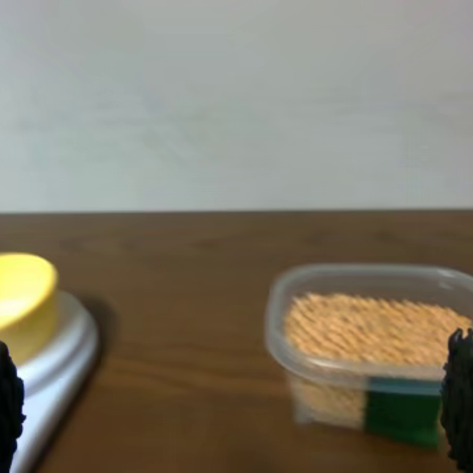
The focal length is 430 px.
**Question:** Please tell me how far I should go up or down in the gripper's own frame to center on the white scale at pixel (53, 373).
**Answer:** 16.2 centimetres down

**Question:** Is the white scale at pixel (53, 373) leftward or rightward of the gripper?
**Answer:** left

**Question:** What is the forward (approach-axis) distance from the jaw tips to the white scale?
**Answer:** about 18.0 centimetres

